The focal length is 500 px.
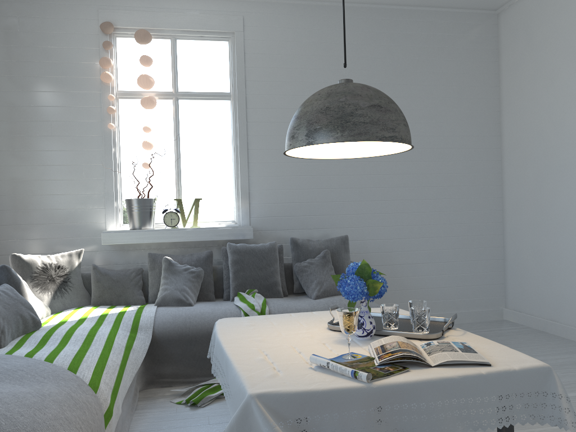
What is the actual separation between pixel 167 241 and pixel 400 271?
264 cm

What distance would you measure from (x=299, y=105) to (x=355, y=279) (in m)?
3.62

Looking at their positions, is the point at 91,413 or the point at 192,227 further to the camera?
the point at 192,227

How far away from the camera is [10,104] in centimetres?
495

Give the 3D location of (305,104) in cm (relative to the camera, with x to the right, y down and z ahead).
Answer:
(8, -53, 220)

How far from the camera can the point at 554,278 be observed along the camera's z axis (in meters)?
5.16

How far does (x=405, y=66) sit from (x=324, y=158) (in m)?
3.66

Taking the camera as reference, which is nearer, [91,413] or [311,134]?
[311,134]

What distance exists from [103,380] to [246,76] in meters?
3.69

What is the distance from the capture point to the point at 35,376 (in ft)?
8.16

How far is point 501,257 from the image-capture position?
236 inches

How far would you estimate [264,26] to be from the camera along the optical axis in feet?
17.8

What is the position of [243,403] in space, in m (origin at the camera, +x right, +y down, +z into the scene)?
(-0.14, 0.58, 1.63)

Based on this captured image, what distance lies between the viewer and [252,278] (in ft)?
15.5

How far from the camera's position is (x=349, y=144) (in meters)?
2.61

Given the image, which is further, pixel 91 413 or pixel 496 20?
pixel 496 20

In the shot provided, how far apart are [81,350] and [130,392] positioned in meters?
0.51

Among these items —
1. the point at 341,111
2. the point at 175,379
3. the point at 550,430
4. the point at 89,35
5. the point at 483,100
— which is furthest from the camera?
the point at 483,100

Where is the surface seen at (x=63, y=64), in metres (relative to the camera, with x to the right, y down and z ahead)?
(-2.27, -1.62, 5.04)

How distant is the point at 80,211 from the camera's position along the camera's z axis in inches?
200

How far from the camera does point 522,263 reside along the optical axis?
5658mm

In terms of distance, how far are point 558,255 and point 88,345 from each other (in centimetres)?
449

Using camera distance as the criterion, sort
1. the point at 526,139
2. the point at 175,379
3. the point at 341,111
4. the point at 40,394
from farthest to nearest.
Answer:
the point at 526,139 → the point at 175,379 → the point at 40,394 → the point at 341,111
